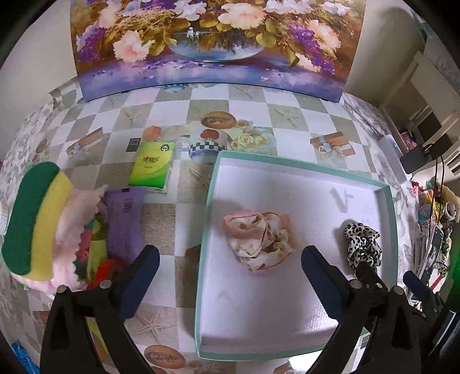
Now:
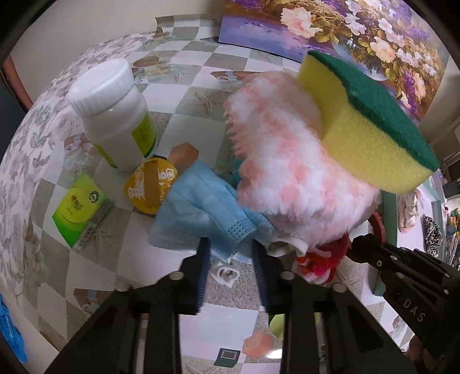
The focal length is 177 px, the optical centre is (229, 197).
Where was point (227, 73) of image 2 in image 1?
[75, 144]
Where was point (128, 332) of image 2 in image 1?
on the gripper
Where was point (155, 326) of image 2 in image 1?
on the gripper
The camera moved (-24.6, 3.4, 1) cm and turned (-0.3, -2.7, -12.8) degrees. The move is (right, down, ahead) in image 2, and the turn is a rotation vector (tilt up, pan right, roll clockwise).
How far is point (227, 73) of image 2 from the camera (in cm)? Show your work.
Same point in image 1: (75, 144)
Lens distortion: too large to triangulate
Depth by eye ≈ 22.7 cm
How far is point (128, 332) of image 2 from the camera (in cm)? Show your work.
Same point in image 1: it moves with the camera, so can't triangulate
Depth by eye ≈ 4.4 cm
